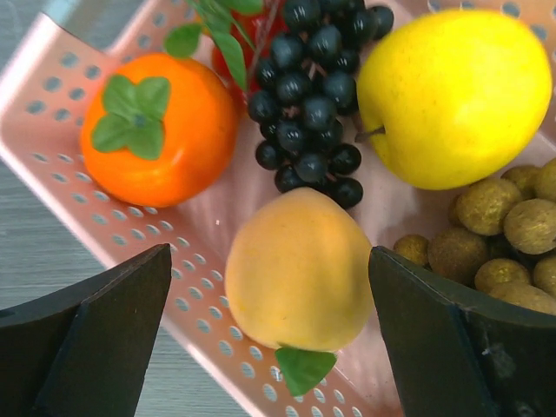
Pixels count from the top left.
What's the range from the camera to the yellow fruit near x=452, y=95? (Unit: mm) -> 133 millimeters.
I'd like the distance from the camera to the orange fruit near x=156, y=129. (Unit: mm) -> The camera is 168 millimeters from the orange fruit near x=156, y=129.
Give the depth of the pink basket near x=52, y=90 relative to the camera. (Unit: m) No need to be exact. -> The pink basket near x=52, y=90 sits about 0.16 meters away.
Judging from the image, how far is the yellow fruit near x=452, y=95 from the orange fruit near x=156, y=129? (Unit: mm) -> roughly 133 millimeters
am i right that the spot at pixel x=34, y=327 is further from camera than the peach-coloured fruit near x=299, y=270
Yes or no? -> No
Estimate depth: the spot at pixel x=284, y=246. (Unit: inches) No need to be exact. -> The depth is 6 inches.
